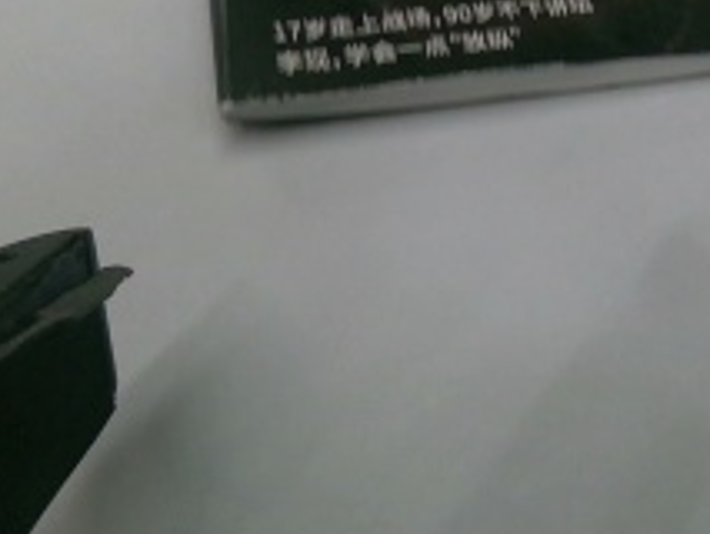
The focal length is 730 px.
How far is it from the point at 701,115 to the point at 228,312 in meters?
0.092

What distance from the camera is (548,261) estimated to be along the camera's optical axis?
0.385 feet

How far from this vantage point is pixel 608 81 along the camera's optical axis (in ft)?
0.428

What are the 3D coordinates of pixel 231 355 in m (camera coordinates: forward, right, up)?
(0.113, -0.019, -0.014)

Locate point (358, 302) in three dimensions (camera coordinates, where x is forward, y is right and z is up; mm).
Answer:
(116, 1, -6)

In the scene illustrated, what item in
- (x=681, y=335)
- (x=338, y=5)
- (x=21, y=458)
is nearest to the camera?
(x=21, y=458)

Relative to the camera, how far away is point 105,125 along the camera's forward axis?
0.431 ft

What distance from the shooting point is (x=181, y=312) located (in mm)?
117

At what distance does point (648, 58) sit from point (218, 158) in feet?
0.261

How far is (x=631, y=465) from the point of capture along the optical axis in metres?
0.104

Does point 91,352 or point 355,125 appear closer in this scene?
point 91,352

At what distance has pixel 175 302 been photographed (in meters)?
0.117

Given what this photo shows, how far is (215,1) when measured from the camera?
0.136 meters

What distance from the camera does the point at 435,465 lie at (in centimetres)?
10.5

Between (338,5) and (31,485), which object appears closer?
(31,485)

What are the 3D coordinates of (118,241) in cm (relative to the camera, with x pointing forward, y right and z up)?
(12.2, -3.8, 0.4)

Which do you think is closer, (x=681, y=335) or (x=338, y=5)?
(x=681, y=335)

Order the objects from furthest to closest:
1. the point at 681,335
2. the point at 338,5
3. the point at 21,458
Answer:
the point at 338,5 → the point at 681,335 → the point at 21,458

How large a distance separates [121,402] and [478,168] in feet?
0.226

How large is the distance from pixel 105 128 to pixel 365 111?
4.6 centimetres

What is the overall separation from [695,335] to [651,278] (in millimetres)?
11

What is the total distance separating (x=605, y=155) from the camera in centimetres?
12.6

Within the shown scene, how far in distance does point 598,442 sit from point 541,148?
52 mm
